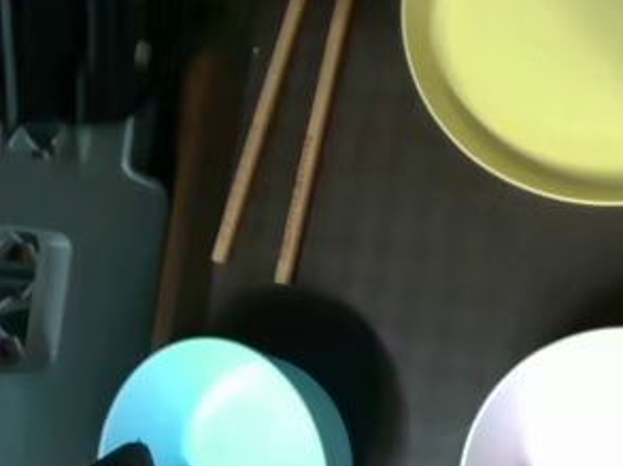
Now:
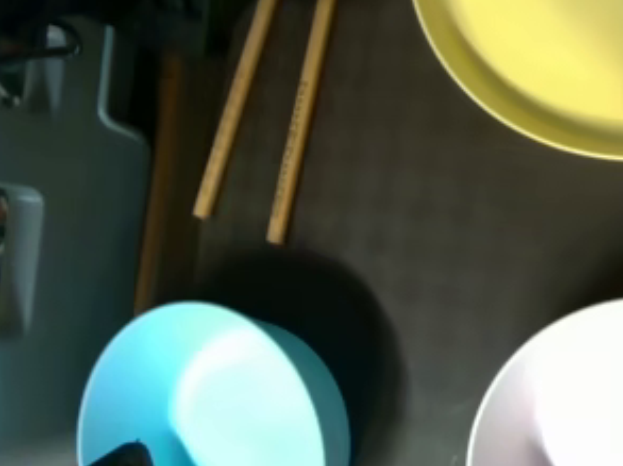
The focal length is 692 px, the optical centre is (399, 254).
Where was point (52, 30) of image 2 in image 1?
[83, 88]
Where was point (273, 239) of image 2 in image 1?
[280, 280]
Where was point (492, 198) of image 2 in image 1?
[482, 241]
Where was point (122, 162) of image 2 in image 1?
[142, 210]
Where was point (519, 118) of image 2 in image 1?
[505, 167]
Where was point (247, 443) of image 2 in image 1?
out of view
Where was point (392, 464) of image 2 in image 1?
out of view
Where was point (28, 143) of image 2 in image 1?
[59, 193]
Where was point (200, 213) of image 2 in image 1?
[218, 258]
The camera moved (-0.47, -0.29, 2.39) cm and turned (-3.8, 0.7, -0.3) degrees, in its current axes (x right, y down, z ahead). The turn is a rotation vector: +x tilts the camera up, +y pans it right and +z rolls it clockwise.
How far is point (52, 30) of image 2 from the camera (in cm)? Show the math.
In image 1: (83, 88)
Lens distortion: small
Without the rotation = (83, 88) rotated by (3.8, -0.7, 0.3) degrees = (68, 36)
Disparity in x = 68 - 52 = 16 px
Pixels from centre = 68 - 399 = -331 px
Depth = (focal length * move right - pixels from centre * move ahead) / disparity = (692 * (-0.47) - (-331) * 2.39) / 16 = (-325.24 - (-791.09)) / 16 = 465.85 / 16 = 29.1 cm
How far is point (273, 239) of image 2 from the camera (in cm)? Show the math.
In image 1: (280, 280)
Lens distortion: small
Without the rotation = (280, 280) rotated by (3.8, -0.7, 0.3) degrees = (271, 233)
Disparity in y = 233 - 239 = -6 px, too small to triangulate
Depth: about 30.9 cm
